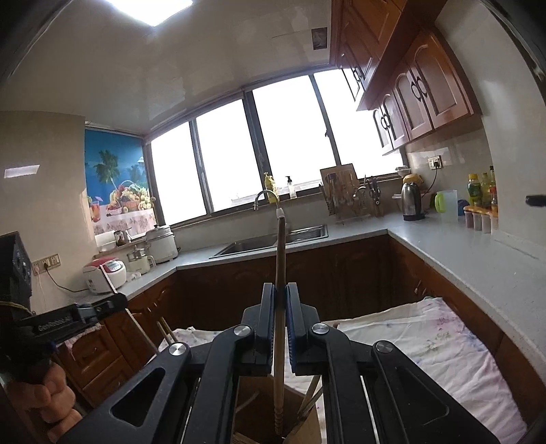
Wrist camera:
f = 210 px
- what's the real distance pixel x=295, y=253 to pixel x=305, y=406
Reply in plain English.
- roughly 1.07m
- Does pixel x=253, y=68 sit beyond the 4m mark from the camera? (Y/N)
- N.
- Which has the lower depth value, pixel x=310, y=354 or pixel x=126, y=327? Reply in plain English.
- Pixel x=310, y=354.
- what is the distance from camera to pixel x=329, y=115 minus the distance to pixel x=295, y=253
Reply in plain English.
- Around 0.47m deeper.
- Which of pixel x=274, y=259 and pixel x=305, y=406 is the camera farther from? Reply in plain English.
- Pixel x=274, y=259 is further.
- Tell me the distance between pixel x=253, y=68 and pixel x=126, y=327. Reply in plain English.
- roughly 2.18m
